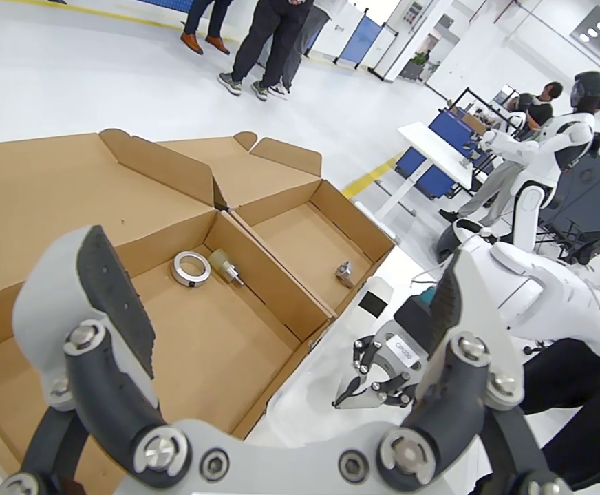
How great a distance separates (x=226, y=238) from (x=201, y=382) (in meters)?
0.191

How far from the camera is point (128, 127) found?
162.2 cm

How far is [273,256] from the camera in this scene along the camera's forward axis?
1.451 feet

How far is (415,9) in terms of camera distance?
4.968 meters

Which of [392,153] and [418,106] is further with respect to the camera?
[418,106]

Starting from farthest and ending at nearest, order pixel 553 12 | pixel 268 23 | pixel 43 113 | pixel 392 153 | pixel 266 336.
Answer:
1. pixel 553 12
2. pixel 392 153
3. pixel 268 23
4. pixel 43 113
5. pixel 266 336

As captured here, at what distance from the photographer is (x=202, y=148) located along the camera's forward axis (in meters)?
0.662

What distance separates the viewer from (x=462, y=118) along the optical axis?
11.487 ft

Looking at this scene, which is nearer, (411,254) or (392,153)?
(411,254)

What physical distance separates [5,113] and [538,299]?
1854 mm

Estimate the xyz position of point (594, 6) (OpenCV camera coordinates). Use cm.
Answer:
(474.8, -385.5, 491.2)

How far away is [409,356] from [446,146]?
2504mm

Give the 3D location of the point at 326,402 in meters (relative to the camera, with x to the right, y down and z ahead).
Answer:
(0.033, 0.192, 0.416)

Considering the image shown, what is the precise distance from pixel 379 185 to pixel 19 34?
277.1cm

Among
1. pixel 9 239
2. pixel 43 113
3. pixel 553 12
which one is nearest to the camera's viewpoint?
pixel 9 239

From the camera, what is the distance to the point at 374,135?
13.301ft

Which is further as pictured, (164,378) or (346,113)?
(346,113)

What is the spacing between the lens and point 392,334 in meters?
0.383

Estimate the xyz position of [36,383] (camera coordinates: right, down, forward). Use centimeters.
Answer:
(-22.1, 11.5, 25.9)

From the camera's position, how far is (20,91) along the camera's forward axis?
1.369 m

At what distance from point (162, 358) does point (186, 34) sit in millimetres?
3266

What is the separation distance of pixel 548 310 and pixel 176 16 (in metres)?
3.777

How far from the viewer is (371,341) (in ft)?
1.275
